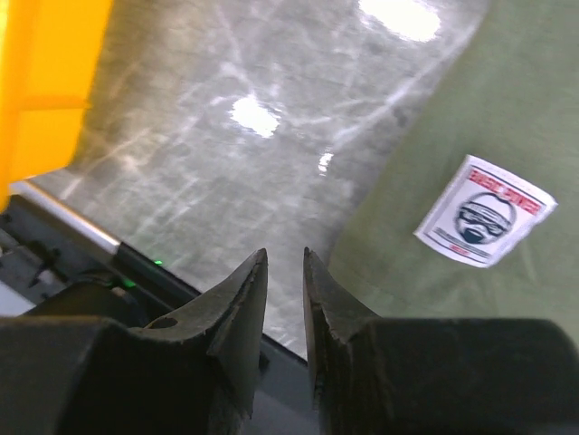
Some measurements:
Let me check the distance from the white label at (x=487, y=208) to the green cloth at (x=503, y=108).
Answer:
1.7 inches
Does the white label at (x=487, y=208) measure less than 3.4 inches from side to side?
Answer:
Yes
